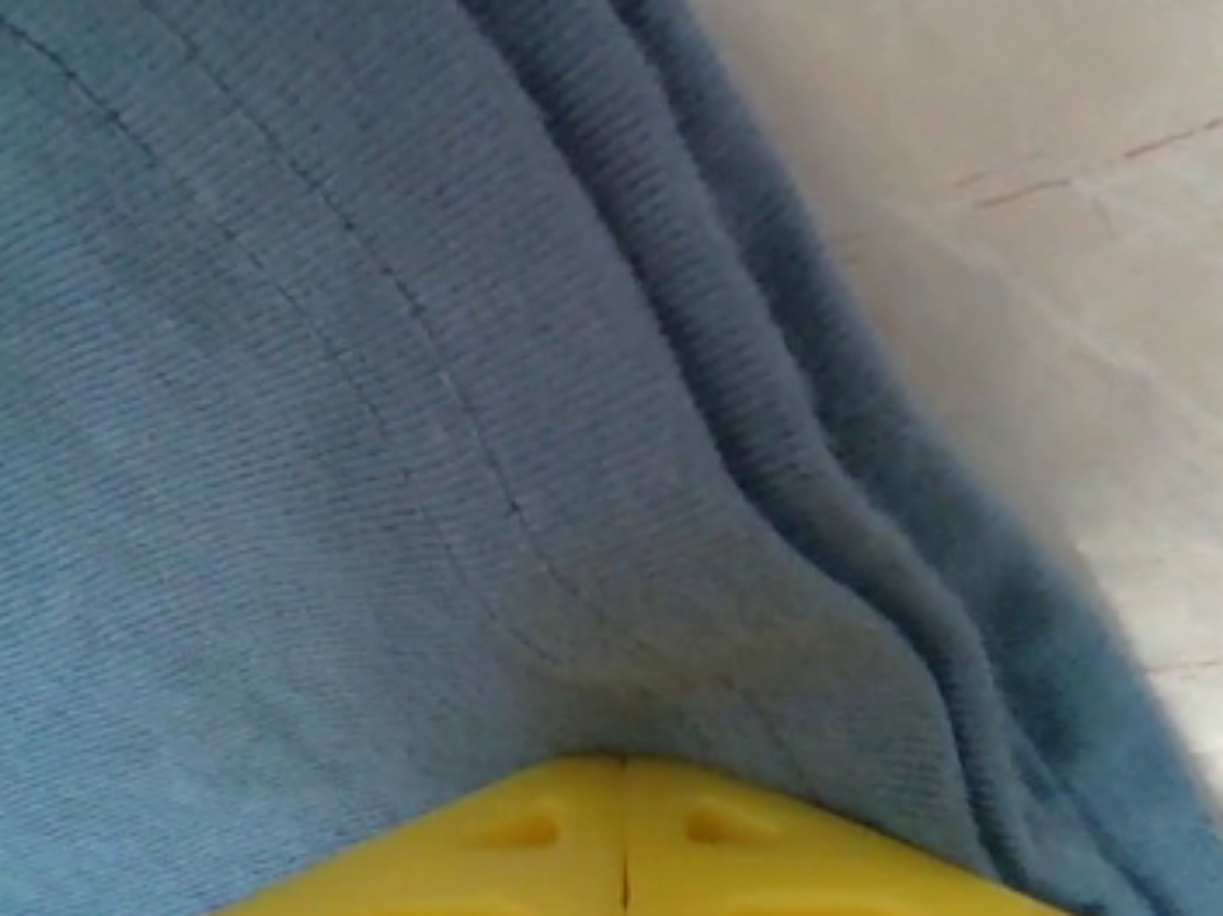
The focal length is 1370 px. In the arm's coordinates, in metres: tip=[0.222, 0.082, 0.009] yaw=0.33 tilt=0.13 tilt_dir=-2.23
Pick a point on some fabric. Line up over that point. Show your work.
Fabric: at (29, 346)
Where the gripper would land: (622, 827)
Error right in the picture ≈ -0.031 m
Error up in the picture ≈ 0.039 m
Picture right, in the arm's axes = (cos(yaw), sin(yaw)) = (cos(0.33), sin(0.33)) = (0.946, 0.324)
Picture up, in the arm's axes = (-sin(yaw), cos(yaw)) = (-0.324, 0.946)
Move = error right × picture right + error up × picture up = -0.031 × (0.946, 0.324) + 0.039 × (-0.324, 0.946) = (-0.042, 0.027) m
Target = tip + move = (0.222, 0.082) + (-0.042, 0.027) = (0.180, 0.109) m
Length of the move = √((-0.042)² + 0.027²) = 0.050 m
Already lined up (within 0.02 m)? 0.050 ≥ 0.02, so no
